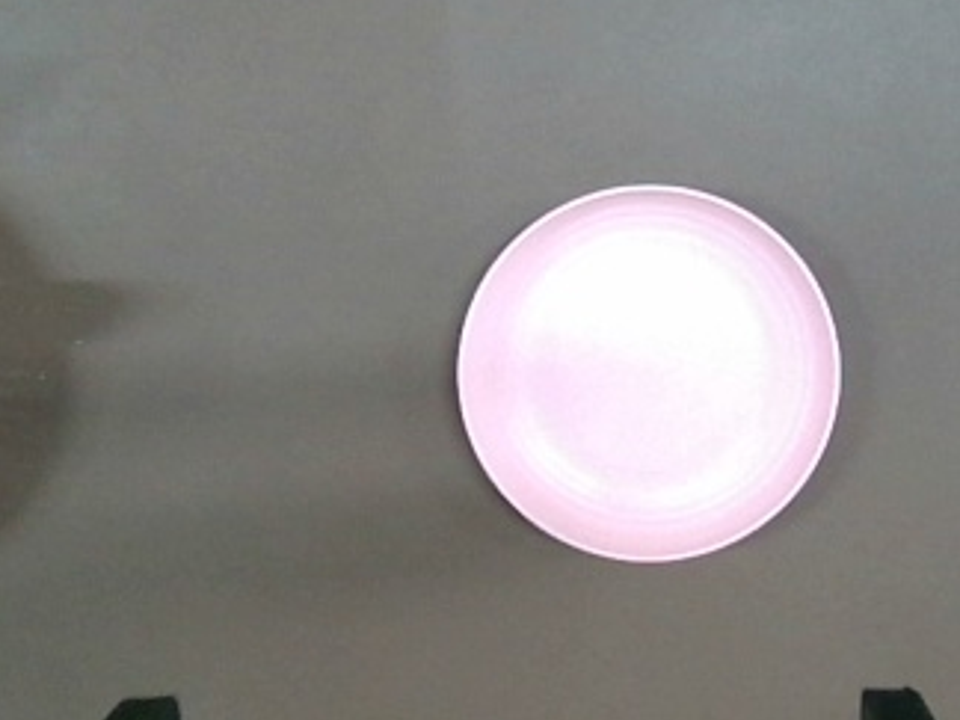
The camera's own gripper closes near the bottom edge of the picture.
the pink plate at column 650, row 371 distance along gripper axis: 444 millimeters
